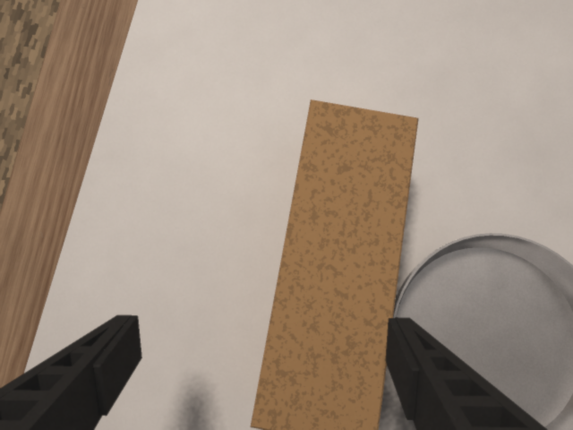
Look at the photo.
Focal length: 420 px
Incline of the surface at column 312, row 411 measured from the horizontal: 0 degrees
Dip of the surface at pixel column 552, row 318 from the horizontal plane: 0 degrees
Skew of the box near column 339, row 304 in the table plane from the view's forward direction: 9 degrees
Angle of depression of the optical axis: 79 degrees
